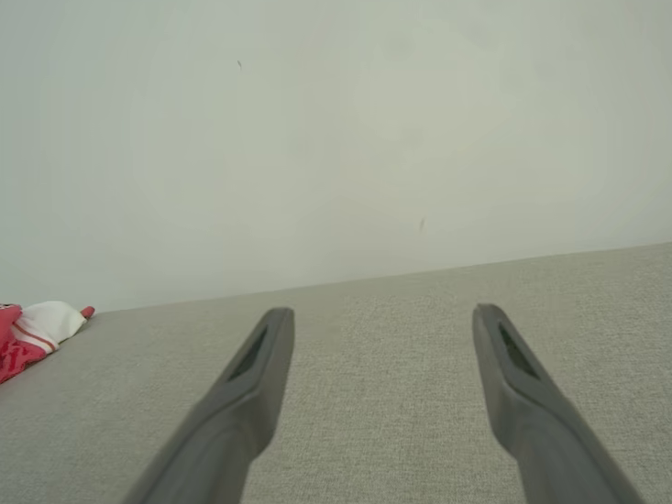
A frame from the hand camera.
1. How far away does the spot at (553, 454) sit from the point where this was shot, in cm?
I'd say 6.5 centimetres.
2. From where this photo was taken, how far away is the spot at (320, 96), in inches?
23.4 inches, roughly.
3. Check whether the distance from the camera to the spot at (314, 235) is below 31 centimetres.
No.
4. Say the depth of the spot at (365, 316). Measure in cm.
Close to 38.8 centimetres.
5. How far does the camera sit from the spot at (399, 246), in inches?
The spot at (399, 246) sits about 24.9 inches away.
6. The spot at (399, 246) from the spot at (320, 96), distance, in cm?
The distance is about 21.6 centimetres.
